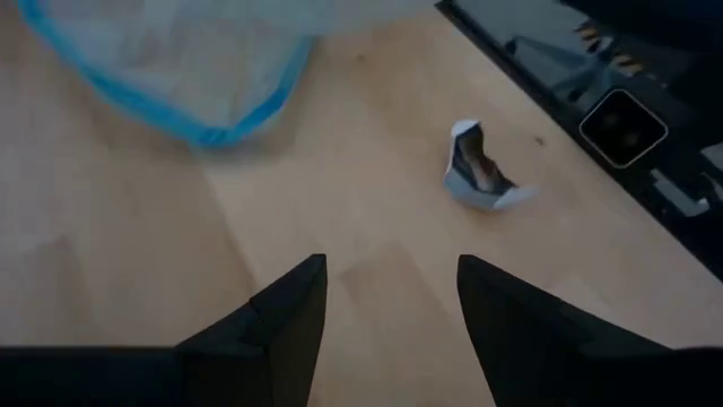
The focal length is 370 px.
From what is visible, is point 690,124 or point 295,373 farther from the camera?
point 690,124

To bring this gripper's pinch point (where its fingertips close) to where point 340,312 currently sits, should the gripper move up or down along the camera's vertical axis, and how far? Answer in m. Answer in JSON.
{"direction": "down", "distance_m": 0.042}

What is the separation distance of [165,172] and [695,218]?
349 mm

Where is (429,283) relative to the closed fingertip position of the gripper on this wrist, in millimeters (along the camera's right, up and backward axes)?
(30, -27, -110)

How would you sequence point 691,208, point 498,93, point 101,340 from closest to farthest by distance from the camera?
1. point 101,340
2. point 691,208
3. point 498,93

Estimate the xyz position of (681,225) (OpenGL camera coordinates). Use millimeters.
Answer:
(209, -12, -237)

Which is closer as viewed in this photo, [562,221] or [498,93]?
[562,221]

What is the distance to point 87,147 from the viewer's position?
252 millimetres

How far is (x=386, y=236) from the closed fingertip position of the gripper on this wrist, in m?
0.122

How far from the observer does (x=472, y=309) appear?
0.313 feet

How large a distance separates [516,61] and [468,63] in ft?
0.137

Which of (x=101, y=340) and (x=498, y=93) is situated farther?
(x=498, y=93)

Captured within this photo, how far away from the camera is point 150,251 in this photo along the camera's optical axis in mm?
221

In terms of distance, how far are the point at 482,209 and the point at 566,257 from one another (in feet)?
0.194

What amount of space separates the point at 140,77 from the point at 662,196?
0.366 m

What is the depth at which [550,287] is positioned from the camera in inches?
8.70

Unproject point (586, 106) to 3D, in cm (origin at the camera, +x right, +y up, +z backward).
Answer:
(16.1, 7.2, -26.1)

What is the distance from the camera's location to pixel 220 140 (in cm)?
24.4

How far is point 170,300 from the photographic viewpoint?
0.209 m

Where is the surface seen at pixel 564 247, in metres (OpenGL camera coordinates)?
(0.129, -0.026, -0.233)

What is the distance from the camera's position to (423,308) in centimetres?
21.3

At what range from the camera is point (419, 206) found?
0.795 ft

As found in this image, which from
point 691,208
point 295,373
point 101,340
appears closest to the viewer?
point 295,373

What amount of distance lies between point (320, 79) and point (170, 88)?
0.358 ft

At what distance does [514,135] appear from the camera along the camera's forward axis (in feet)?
0.892

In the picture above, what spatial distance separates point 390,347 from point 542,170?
16.4 centimetres

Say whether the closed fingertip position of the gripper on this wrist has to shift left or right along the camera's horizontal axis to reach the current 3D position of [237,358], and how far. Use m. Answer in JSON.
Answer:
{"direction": "left", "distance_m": 0.026}
